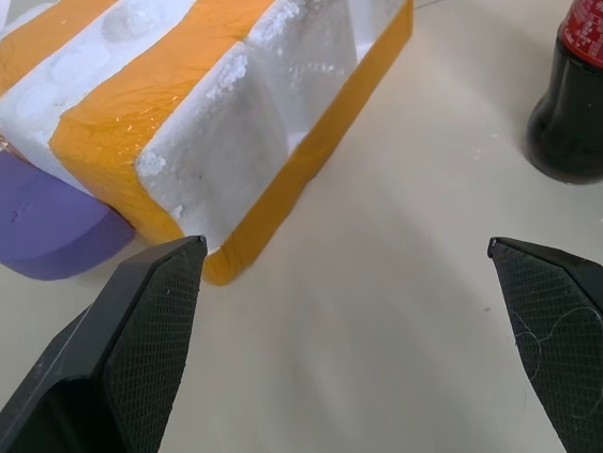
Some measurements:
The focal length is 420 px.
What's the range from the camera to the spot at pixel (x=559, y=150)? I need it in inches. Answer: Depth: 8.0 in.
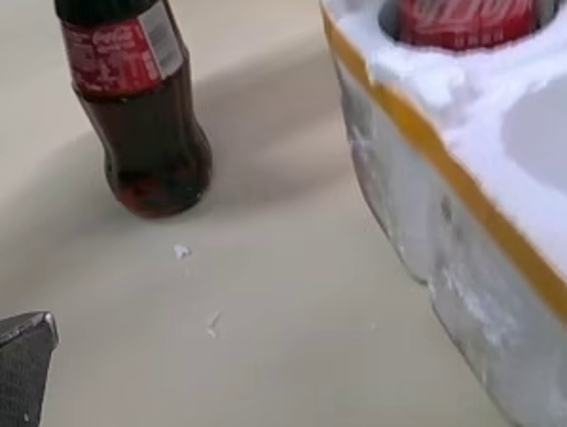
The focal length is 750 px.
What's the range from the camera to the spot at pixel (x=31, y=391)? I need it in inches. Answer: Depth: 3.4 in.
